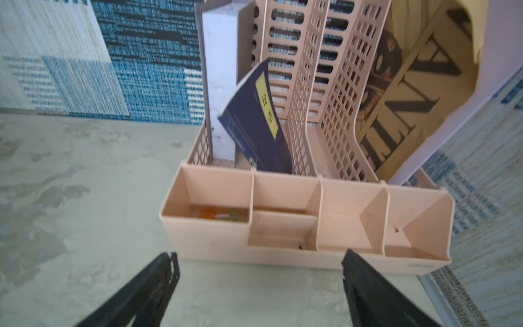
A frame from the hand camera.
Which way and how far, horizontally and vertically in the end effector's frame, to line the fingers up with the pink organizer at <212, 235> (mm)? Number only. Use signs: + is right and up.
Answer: -47, -55
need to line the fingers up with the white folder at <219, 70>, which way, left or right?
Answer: left
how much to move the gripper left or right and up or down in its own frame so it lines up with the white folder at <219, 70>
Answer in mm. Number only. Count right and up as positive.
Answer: -55, +80
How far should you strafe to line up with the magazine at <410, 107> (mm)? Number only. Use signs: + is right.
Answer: +176
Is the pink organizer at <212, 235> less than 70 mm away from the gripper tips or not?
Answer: No
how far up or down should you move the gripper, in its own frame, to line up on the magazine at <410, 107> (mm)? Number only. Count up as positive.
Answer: +45
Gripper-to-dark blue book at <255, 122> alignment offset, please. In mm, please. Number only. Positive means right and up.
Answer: -7, +26
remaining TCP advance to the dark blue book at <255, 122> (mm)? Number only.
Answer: 170
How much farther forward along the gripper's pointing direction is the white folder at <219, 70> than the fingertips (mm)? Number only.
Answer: 211
